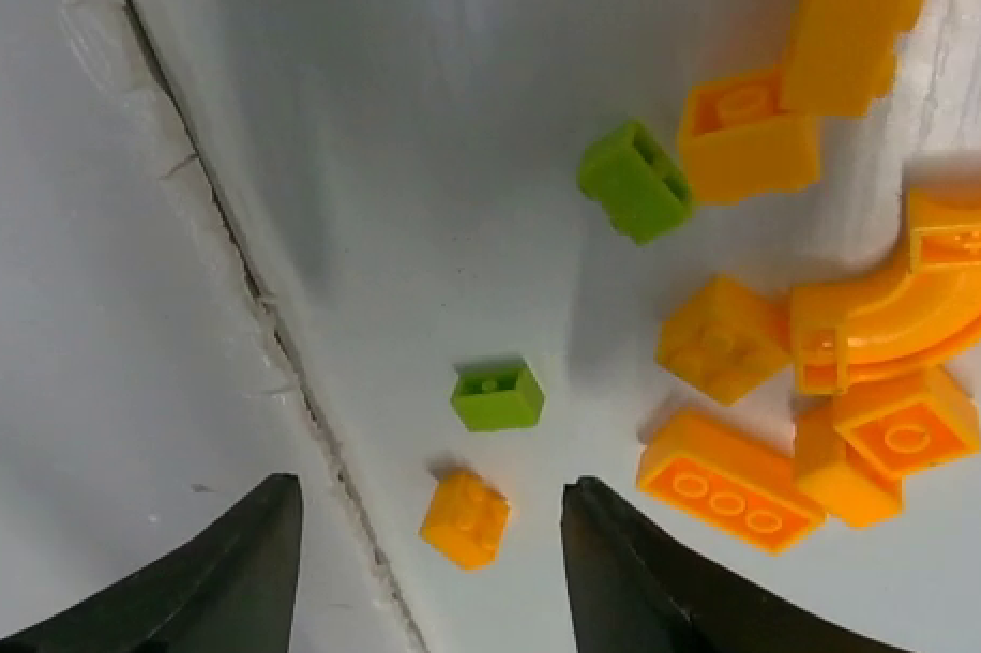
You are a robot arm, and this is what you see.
So that the arms' paths don't cross, which object should the right-hand arm in the image handle, the square orange lego @ (x=909, y=424) or the green lego @ (x=628, y=174)?
1. the square orange lego
2. the green lego
1
Scanning this photo from top to bottom, which do you reach first, the green lego @ (x=628, y=174) or the square orange lego @ (x=909, y=424)?
1. the square orange lego
2. the green lego
2
